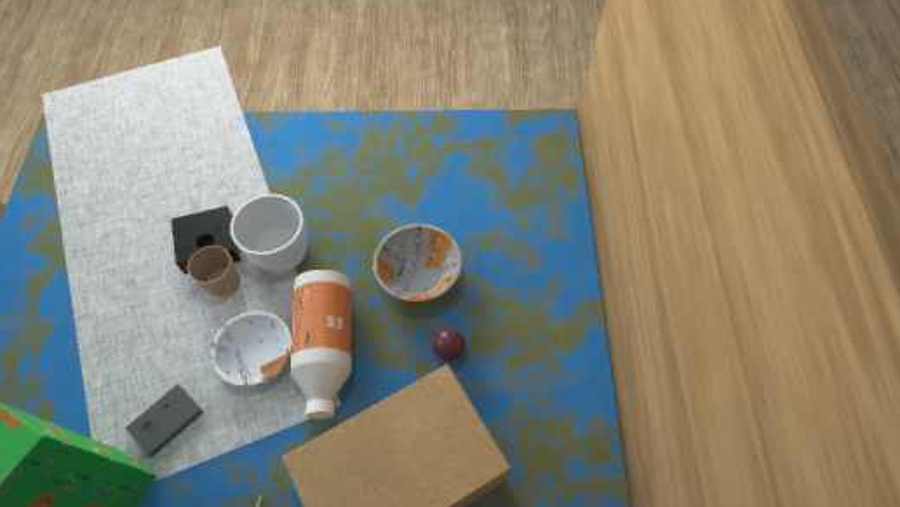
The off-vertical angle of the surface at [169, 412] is 89 degrees.
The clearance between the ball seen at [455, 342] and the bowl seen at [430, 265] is 3.8 cm.
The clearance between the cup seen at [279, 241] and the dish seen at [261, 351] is 5.7 cm.
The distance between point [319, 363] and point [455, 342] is 15.1 cm.
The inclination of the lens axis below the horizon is 60 degrees.
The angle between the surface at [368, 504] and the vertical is 90 degrees.
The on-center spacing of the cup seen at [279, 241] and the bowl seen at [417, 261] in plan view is 18.4 cm.
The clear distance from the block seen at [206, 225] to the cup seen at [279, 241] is 1.2 cm.
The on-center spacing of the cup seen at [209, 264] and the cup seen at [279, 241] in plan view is 8.1 cm.
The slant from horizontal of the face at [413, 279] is 1 degree.
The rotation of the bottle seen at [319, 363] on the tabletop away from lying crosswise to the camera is 86 degrees.
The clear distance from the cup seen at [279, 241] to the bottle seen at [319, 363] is 3.4 cm.
